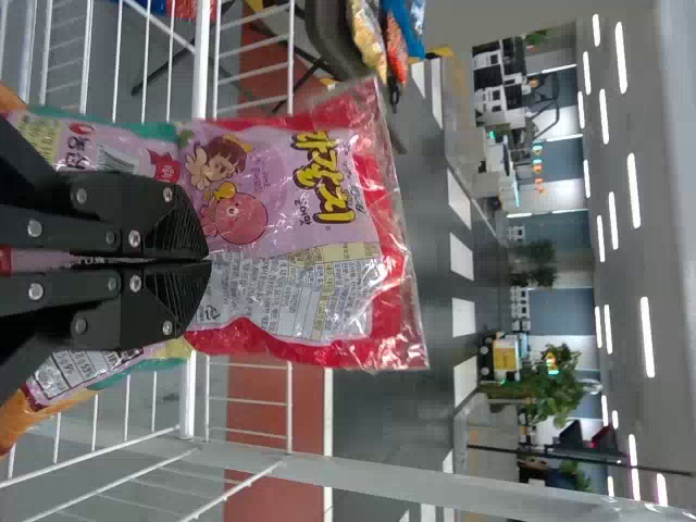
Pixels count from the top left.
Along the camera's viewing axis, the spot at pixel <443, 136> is 580.1 cm out.
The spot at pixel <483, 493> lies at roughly 25.8 cm from the camera.
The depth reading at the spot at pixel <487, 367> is 688.5 cm.
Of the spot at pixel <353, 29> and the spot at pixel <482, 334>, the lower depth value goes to the spot at pixel <353, 29>.
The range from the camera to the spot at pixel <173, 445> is 34.3 cm.
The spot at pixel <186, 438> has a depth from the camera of 34.2 cm.
